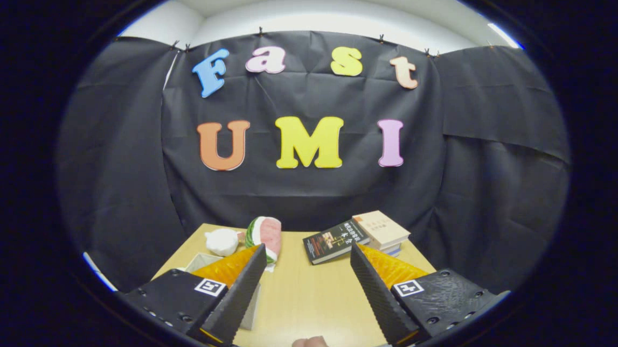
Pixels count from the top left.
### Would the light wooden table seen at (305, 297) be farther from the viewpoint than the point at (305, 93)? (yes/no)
no

